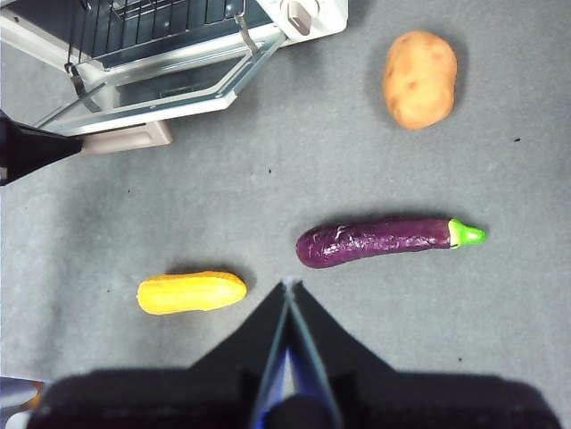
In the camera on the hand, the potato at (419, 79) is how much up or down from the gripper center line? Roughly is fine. 5 cm up
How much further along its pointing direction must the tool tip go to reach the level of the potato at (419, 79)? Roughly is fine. 26 cm
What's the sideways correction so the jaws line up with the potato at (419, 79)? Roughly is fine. 11 cm right
